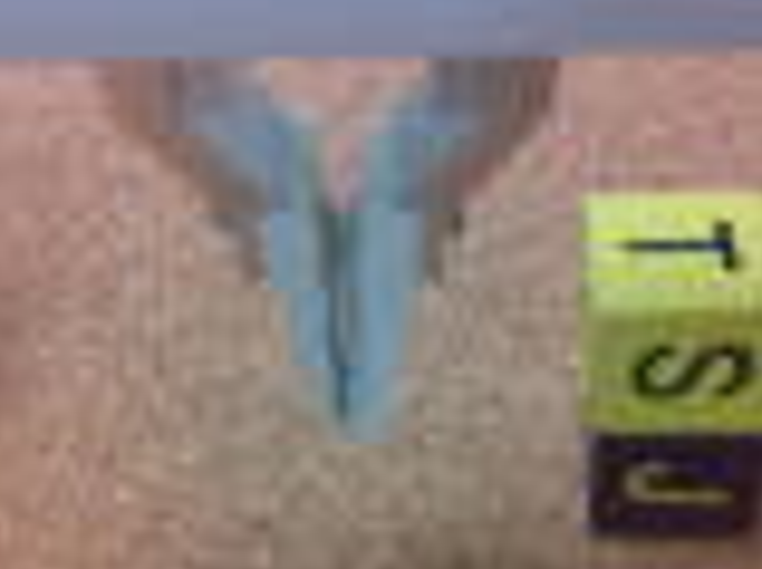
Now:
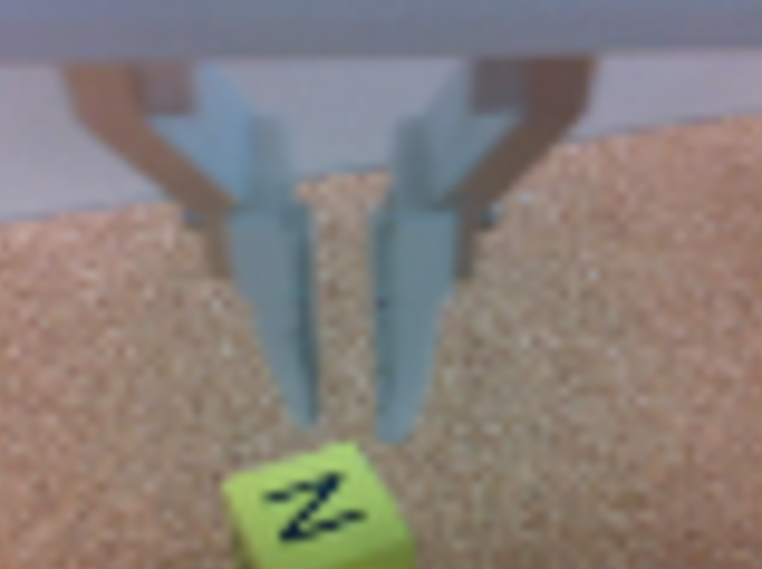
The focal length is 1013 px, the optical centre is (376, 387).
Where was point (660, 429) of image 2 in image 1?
out of view
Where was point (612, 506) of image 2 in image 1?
out of view
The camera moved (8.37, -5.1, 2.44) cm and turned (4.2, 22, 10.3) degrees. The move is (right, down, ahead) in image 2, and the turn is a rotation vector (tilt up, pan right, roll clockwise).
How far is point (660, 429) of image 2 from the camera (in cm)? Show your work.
Same point in image 1: out of view, so can't triangulate
Depth ≈ 31.6 cm
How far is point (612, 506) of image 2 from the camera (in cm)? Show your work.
Same point in image 1: out of view, so can't triangulate
Depth ≈ 29.2 cm
